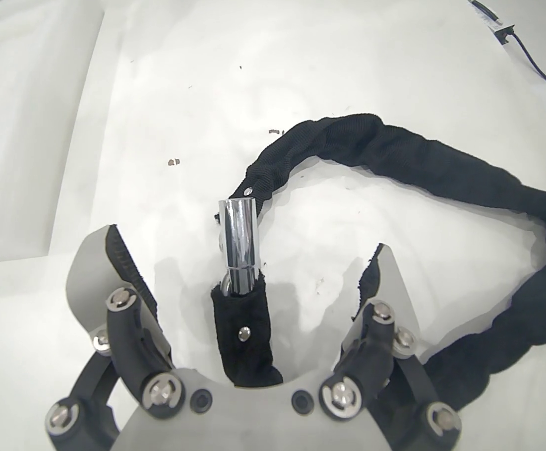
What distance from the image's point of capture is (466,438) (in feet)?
0.368

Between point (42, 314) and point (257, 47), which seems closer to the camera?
point (42, 314)

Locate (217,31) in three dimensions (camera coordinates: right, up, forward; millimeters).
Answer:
(-53, 190, 226)

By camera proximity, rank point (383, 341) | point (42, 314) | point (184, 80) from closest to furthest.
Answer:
point (383, 341) → point (42, 314) → point (184, 80)

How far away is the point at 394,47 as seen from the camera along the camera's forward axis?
20.5 cm

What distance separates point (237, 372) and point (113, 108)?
236 mm

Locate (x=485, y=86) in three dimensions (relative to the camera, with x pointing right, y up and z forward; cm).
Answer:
(16.6, 10.9, 18.6)

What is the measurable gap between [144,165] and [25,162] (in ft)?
0.269

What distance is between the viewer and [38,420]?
11.9cm

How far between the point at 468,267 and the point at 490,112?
0.124 m

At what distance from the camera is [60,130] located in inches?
7.20

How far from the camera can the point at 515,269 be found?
0.139 metres

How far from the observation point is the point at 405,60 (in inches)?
7.84

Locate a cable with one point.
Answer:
(526, 52)

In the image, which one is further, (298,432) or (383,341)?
(383,341)

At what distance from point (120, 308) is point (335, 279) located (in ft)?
0.367

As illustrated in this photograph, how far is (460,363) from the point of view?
0.112m

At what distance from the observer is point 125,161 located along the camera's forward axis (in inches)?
7.12
